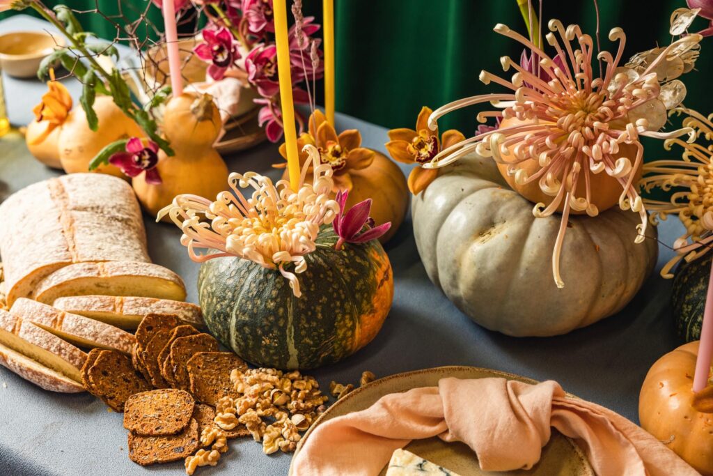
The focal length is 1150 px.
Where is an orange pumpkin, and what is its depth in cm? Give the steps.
Pixel: (597, 181)
Edges: (498, 169), (636, 182)
Size in the image = √((636 - 498)² + (182 - 169)²) = 139 px
Physical size ≈ 9.5 cm
Distance from the camera = focal length × physical size / size in the image = 1150 × 9.5 / 139 = 78.6 cm
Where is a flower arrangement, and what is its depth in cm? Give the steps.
Pixel: (577, 120)
Edges: (423, 167), (697, 47)
Size in the image = √((697 - 423)² + (167 - 47)²) = 299 px
Physical size ≈ 19.5 cm
Distance from the camera = focal length × physical size / size in the image = 1150 × 19.5 / 299 = 75.0 cm
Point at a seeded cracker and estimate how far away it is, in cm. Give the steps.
Pixel: (164, 446)
Edges: (129, 454), (198, 439)
Size in the image = √((198 - 129)² + (454 - 439)²) = 71 px
Physical size ≈ 4.5 cm
Distance from the camera = focal length × physical size / size in the image = 1150 × 4.5 / 71 = 72.9 cm
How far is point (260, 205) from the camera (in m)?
0.777
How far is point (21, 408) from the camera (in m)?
0.780
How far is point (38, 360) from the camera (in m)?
0.795
